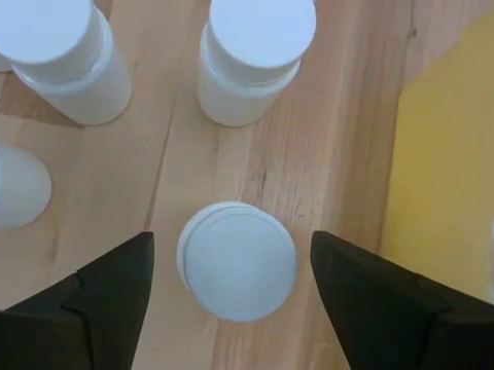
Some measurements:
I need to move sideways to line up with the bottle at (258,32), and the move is 0.8 centimeters to the right.
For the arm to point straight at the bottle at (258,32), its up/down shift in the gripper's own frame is 6.5 centimeters up.
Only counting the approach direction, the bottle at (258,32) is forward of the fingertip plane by 2.3 centimeters.
